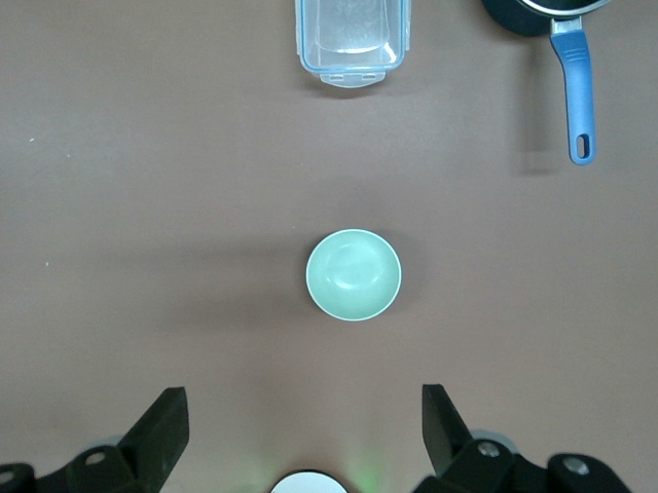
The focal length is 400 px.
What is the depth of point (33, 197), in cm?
61.5
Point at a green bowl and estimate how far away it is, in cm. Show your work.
Pixel: (353, 267)
Edges: (306, 275), (401, 275)
Apparent size = 401 − 306 = 95 px
Physical size ≈ 13.8 cm
Depth = focal length × physical size / apparent size = 400 × 13.8 / 95 = 58.1 cm
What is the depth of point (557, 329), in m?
0.618
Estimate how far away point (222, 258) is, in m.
0.621
